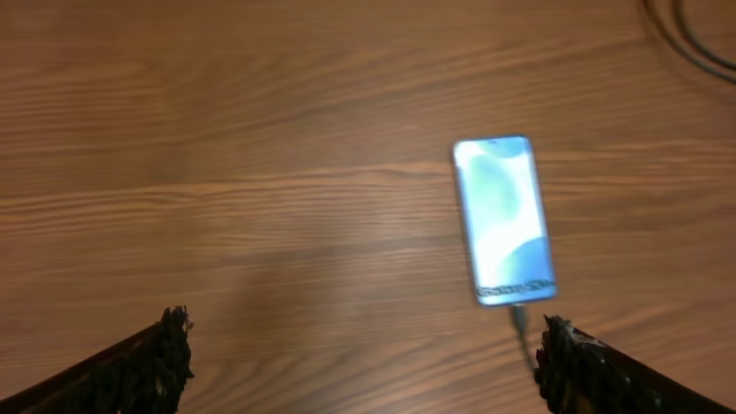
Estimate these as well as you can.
<question>Check the distance from my fingertips to the phone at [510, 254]. A rough figure will do. Tell me briefly.</question>
<answer>That's about 28 cm.</answer>
